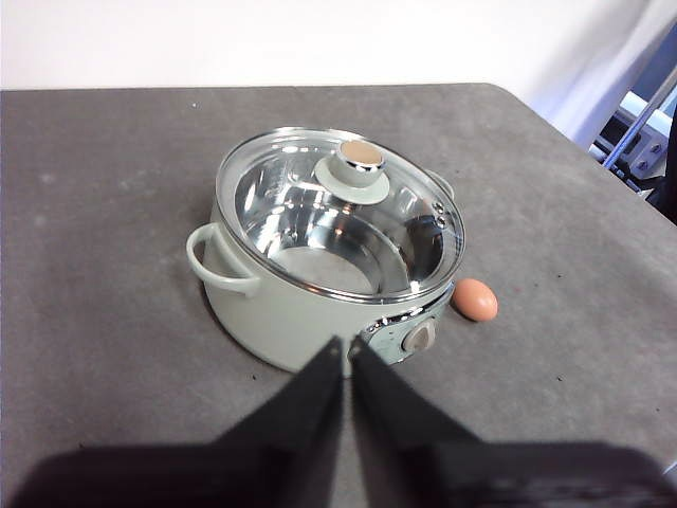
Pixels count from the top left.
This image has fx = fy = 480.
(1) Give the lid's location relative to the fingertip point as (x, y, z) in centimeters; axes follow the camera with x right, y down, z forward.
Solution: -1.3, -7.5, 41.2
